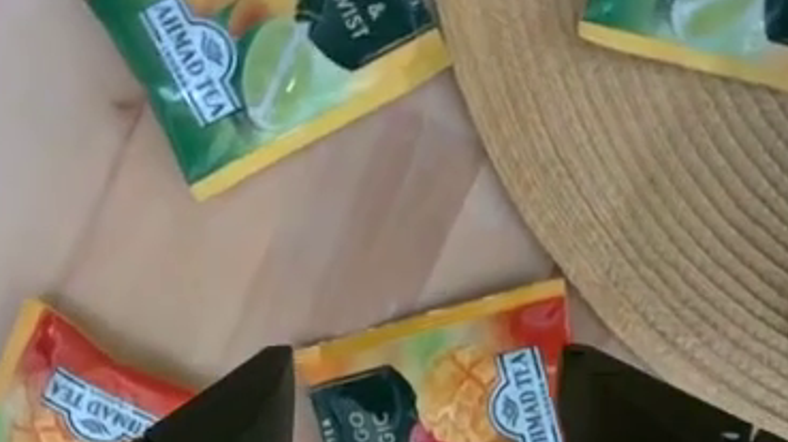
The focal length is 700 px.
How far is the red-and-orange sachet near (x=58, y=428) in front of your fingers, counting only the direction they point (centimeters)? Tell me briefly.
6.6 centimeters along the approach axis.
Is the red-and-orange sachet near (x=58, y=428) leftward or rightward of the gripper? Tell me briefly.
Confirmed: left.
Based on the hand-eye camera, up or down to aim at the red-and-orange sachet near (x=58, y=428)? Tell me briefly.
In the picture, down.
